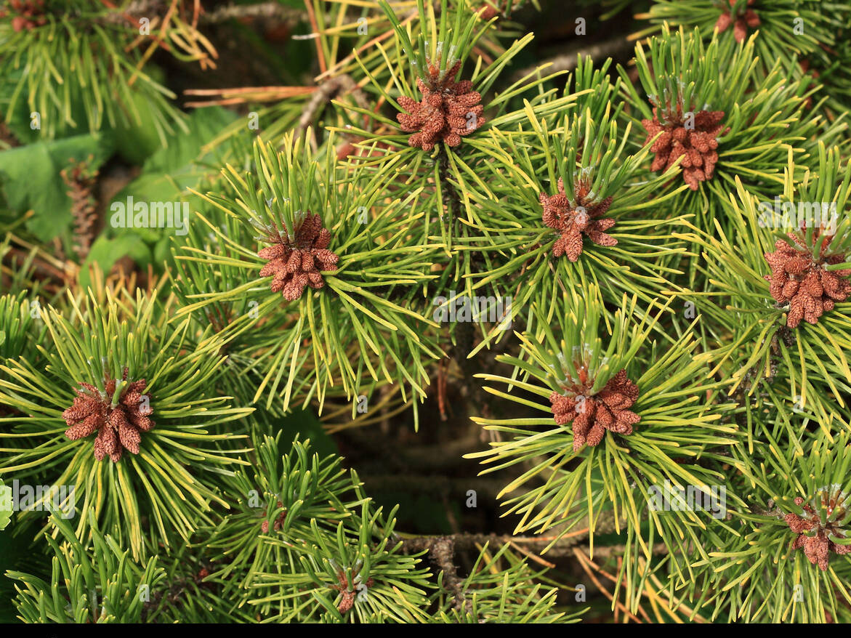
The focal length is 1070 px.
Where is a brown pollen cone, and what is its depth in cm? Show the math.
Pixel: (110, 417)
Opposite edges: (65, 418), (150, 414)
Size in pixels = sqrt((150 - 65)**2 + (418 - 414)**2) = 85 px
True size ~ 2.8 cm
Distance = focal length * true size / size in pixels = 1070 * 2.8 / 85 = 35.2 cm
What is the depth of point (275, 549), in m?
0.37
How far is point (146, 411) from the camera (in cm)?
34.9
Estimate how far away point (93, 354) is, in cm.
35.1
